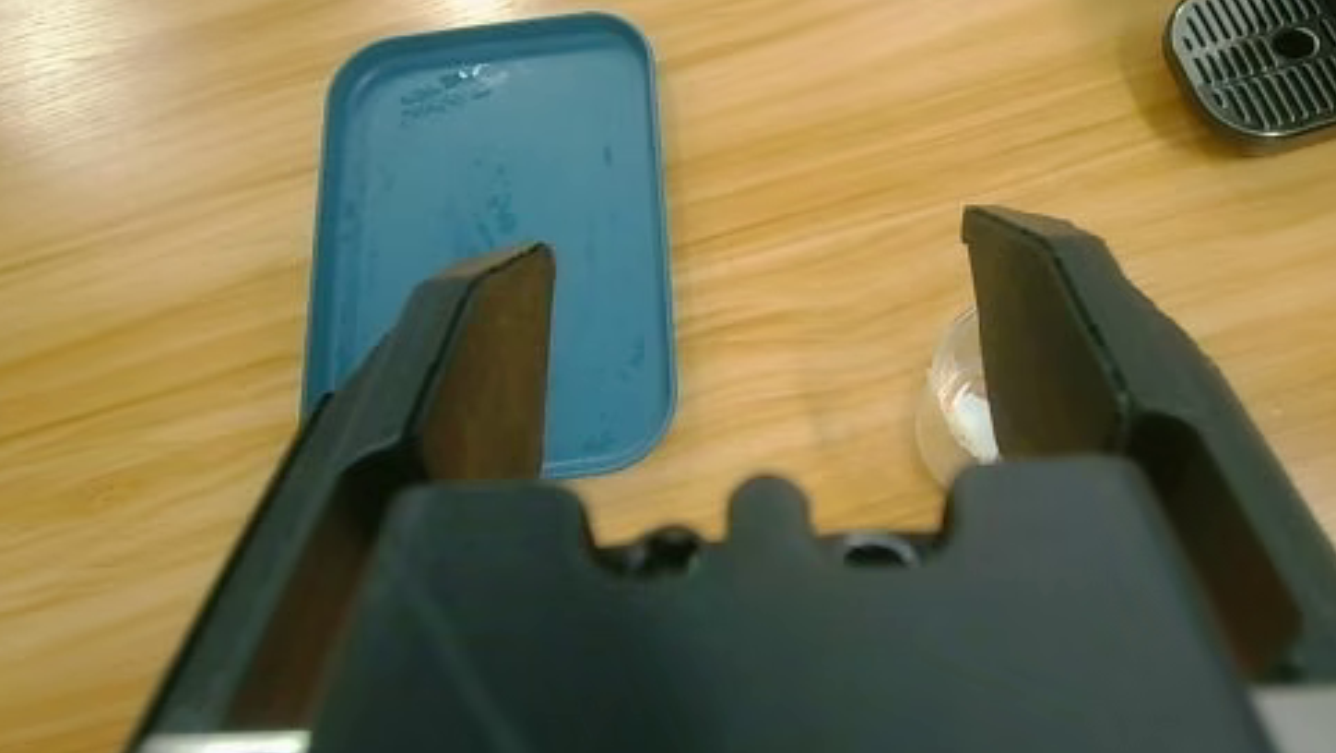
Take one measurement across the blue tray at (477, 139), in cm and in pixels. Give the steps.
Real size ~ 17.1 cm
Edge pixels: (316, 245), (665, 245)
Apparent size = 665 - 316 = 349 px
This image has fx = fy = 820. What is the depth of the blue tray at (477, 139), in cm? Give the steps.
Depth = focal length * real size / apparent size = 820 * 17.1 / 349 = 40.2 cm
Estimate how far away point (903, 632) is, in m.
0.049
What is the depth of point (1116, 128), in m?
0.392
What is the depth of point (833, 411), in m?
0.361
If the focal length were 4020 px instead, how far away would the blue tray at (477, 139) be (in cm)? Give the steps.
Depth = focal length * real size / apparent size = 4020 * 17.1 / 349 = 197.0 cm
